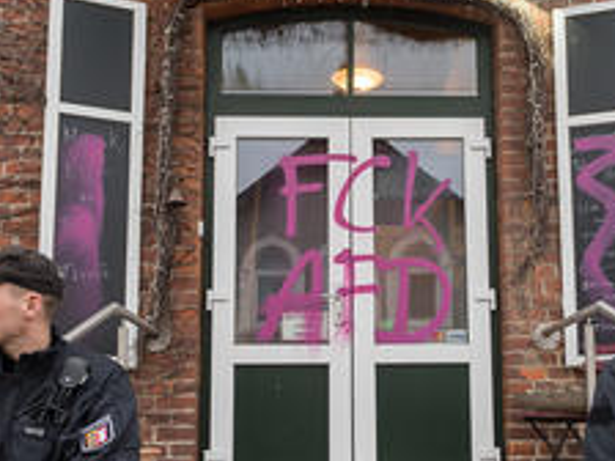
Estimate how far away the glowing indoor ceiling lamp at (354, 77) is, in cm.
554.3
